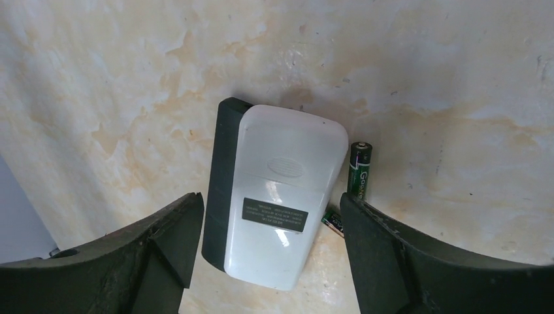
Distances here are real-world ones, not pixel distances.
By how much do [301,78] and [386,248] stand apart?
0.09 meters

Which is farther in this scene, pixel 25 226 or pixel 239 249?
pixel 25 226

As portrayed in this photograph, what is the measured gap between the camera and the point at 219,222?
0.21 metres

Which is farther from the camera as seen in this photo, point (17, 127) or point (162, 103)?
point (17, 127)

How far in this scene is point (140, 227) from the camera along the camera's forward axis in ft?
0.31

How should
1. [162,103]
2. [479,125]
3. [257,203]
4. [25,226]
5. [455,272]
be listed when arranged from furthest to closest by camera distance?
[25,226] > [162,103] > [257,203] > [479,125] > [455,272]

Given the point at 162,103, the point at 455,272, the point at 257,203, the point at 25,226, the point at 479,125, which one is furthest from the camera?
the point at 25,226

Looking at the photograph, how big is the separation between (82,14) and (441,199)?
26.5cm

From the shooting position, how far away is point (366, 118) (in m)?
0.14

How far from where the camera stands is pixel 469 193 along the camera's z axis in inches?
5.03

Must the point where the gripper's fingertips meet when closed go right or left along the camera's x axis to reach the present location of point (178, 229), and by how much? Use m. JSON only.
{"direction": "left", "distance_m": 0.035}

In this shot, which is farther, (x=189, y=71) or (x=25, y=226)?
(x=25, y=226)

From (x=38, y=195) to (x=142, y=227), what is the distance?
48.1cm

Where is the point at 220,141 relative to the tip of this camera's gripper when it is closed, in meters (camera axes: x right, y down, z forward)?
(-0.031, -0.031, 0.026)

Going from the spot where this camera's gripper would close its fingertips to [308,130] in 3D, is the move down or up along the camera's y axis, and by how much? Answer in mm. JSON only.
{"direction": "up", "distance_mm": 34}

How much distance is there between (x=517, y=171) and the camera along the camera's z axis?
0.12 metres

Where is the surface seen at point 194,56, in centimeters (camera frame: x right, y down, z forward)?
(-5.0, -6.2, 17.2)

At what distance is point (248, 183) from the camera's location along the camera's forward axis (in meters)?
0.15

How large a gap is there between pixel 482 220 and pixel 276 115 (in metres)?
0.11

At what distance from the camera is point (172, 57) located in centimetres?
18.0

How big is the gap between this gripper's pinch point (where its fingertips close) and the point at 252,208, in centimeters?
1.8

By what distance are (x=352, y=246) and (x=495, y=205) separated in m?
0.07

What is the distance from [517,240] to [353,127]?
89mm

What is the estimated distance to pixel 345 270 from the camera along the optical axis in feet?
0.61

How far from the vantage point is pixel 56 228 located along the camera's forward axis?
0.47 meters

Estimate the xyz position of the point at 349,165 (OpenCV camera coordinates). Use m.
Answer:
(0.039, 0.003, 0.152)

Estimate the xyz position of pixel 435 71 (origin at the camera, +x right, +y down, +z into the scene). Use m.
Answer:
(0.064, -0.036, 0.114)
